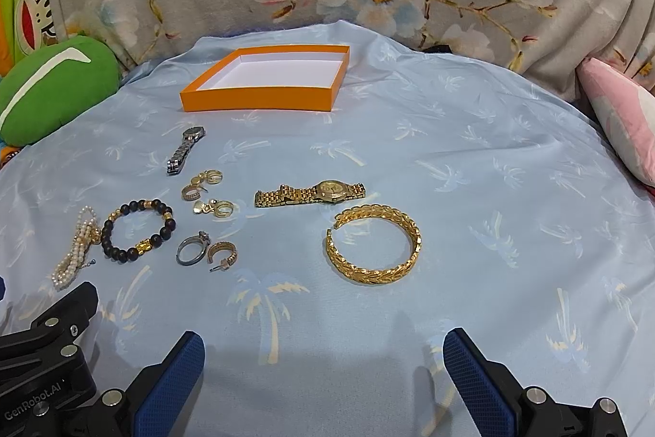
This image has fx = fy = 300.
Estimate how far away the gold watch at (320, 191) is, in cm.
21.5
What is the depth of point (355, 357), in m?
0.130
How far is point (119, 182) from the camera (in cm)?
22.9
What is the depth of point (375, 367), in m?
0.126
